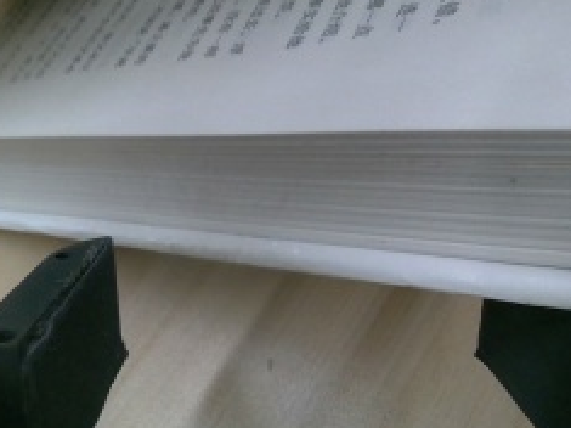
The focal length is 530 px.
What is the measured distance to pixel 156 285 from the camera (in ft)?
0.49

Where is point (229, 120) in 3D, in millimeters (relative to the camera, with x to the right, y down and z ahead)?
(-9, -14, 80)

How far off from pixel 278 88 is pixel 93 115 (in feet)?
0.13

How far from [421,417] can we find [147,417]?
0.07 m

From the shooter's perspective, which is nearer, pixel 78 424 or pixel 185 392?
pixel 78 424

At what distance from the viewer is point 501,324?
8.4 centimetres

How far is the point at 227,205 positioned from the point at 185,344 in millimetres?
64

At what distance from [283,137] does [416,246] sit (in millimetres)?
25

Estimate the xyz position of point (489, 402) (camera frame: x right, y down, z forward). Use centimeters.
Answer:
(4.7, 4.4, 12.4)

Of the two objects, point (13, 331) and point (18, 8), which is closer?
point (13, 331)

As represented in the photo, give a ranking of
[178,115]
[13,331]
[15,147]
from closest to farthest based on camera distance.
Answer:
[13,331], [178,115], [15,147]

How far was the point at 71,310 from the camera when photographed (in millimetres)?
71

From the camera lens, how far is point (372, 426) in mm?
125

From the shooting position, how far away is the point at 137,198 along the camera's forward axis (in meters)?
0.10

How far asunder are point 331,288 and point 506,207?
0.08 metres

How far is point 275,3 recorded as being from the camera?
0.343ft

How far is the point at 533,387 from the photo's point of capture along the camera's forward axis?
0.08 m

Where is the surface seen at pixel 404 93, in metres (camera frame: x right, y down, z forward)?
(0.015, -0.015, 0.069)

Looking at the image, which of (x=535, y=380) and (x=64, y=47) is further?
(x=64, y=47)

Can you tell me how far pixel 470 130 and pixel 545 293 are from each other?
0.02 meters

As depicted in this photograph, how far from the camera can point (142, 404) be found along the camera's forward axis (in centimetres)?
13.4

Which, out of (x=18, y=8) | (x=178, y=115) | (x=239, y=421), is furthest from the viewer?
(x=18, y=8)

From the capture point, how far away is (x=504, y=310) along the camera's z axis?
8.3cm
